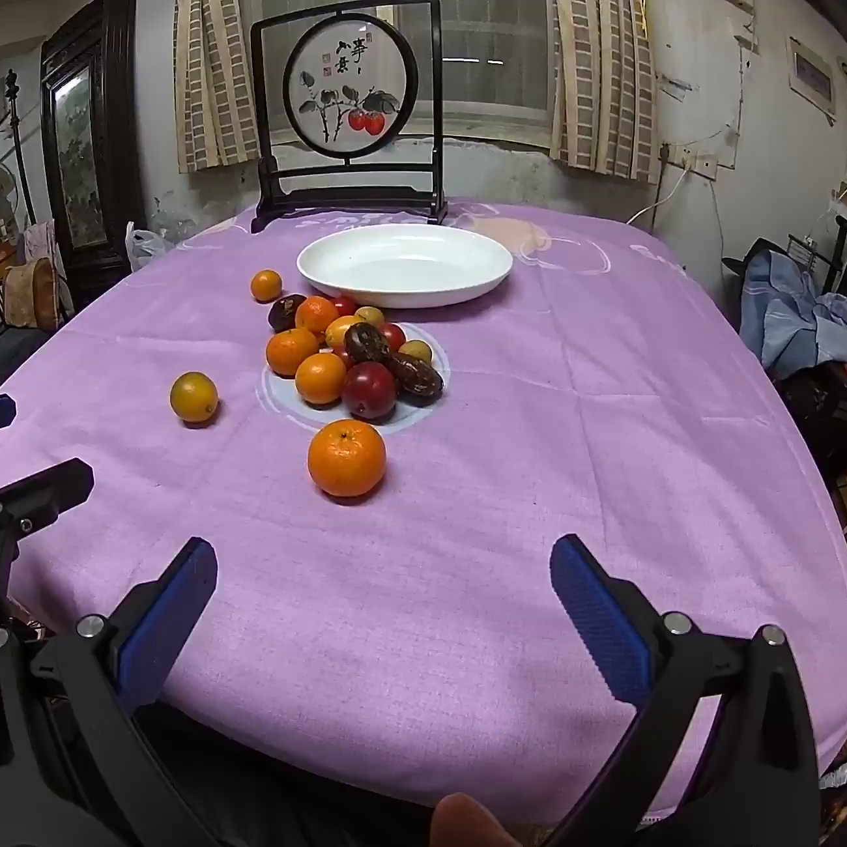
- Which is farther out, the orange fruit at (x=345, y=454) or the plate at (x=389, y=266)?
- The plate
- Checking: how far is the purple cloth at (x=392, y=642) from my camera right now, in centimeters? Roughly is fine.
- Approx. 16 centimeters
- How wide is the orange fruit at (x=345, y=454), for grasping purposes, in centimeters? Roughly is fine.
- Approx. 4 centimeters
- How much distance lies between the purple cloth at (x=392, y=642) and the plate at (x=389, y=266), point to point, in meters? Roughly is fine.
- Approx. 0.44 meters
